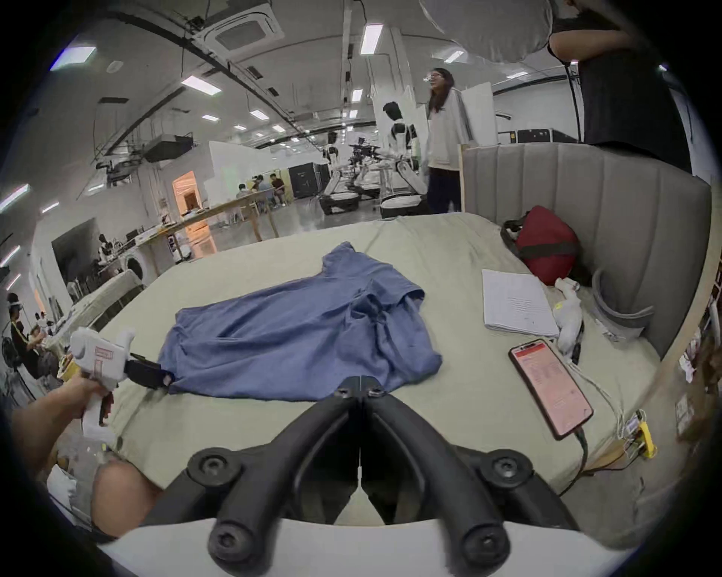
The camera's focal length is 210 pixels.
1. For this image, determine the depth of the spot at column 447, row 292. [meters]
~0.439 m.
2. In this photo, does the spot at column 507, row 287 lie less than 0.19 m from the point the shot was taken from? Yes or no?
No.
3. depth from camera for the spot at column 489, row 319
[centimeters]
~34.2 cm.
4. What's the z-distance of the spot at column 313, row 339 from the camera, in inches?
~14.6 in.
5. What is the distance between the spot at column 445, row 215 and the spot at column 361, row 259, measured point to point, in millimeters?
~639 mm.
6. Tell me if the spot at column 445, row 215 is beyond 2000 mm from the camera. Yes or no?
No.
